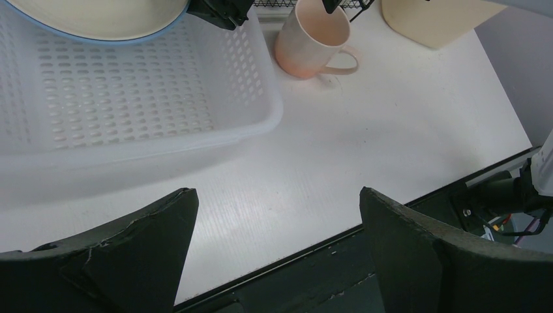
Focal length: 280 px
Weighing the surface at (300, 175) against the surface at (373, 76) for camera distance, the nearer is the surface at (300, 175).
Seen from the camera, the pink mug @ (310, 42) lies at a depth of 369 mm.
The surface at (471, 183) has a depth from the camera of 541 mm.
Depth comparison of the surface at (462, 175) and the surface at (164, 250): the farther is the surface at (462, 175).
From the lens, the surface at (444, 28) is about 555 mm away.
